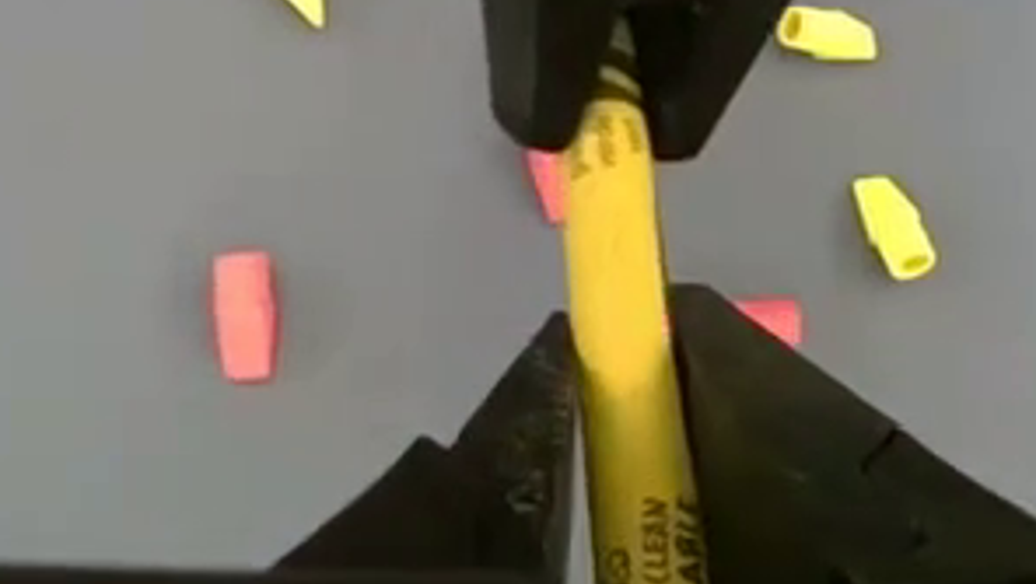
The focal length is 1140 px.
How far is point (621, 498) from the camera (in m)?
0.086
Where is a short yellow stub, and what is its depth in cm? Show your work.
Position in the image: (897, 236)
Opposite edges: (872, 176), (916, 279)
Size in the image = sqrt((916 - 872)^2 + (279 - 176)^2) = 112 px
True size: about 2.5 cm
Distance from the camera = focal length * true size / size in the image = 1140 * 2.5 / 112 = 25.4 cm
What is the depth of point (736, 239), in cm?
25.3
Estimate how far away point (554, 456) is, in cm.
7.0
